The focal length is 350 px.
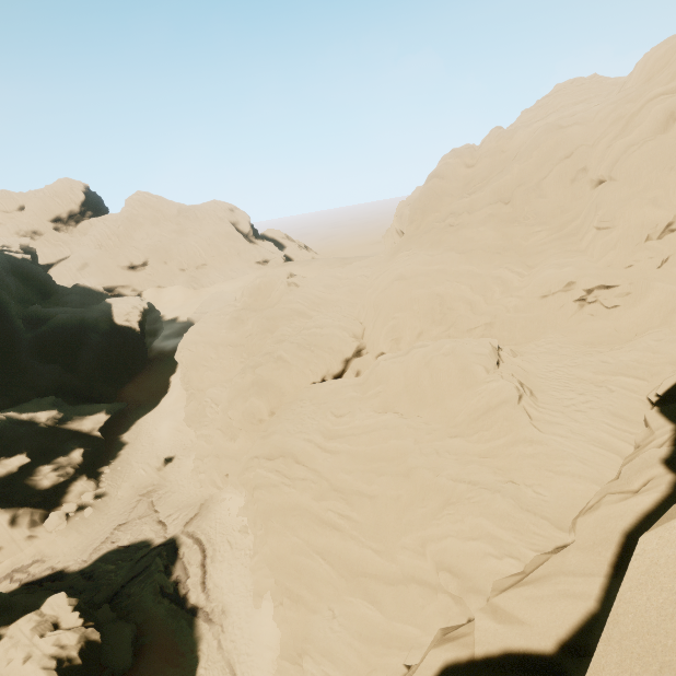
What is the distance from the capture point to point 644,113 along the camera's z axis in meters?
19.3

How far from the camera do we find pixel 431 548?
556 inches

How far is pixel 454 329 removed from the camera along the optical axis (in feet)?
79.7

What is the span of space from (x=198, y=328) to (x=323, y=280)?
654 inches

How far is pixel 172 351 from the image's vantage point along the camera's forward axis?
2532 inches

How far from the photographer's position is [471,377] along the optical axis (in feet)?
55.4

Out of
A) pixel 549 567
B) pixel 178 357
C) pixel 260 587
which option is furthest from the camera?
pixel 178 357

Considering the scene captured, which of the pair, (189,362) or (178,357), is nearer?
(189,362)

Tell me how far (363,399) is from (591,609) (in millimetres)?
16482

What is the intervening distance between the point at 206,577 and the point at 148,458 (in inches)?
748

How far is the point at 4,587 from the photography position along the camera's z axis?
2757cm

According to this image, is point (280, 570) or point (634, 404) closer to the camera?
point (634, 404)

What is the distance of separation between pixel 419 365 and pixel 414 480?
233 inches

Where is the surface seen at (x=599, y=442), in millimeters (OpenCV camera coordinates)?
(10074, 4015, 13374)

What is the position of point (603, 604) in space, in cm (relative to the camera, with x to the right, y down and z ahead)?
(428, 430, 561)

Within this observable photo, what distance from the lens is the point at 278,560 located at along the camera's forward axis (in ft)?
64.0

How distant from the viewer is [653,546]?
2.40m

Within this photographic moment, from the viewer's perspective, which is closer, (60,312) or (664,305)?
(664,305)

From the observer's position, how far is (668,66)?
64.7ft

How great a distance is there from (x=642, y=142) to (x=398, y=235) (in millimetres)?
25472

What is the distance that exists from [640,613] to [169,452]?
44.6 metres

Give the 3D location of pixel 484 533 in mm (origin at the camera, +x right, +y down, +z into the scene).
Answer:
(5171, 6908, 12327)

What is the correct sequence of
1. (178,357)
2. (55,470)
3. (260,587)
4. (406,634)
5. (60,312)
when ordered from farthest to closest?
(60,312), (178,357), (55,470), (260,587), (406,634)
